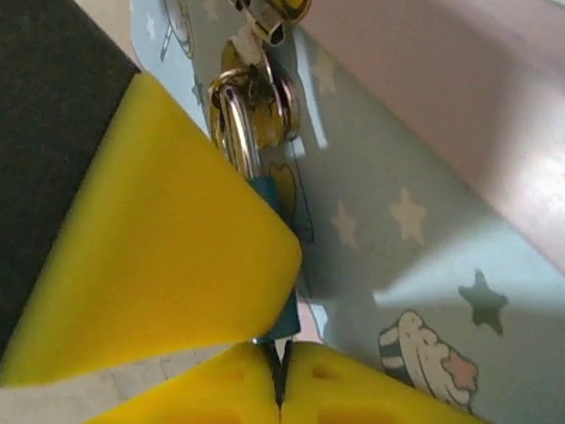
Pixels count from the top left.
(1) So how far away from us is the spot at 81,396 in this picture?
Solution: That's 19.6cm.
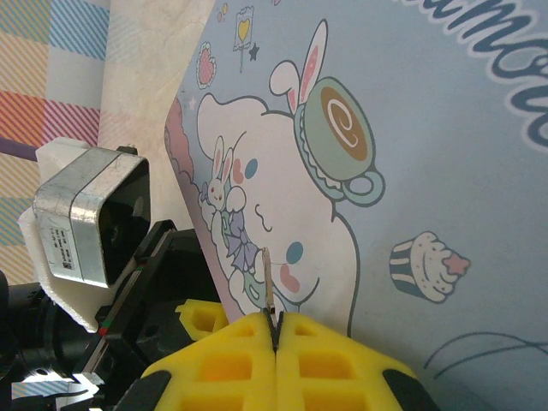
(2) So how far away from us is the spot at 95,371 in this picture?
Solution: That's 13.3cm.
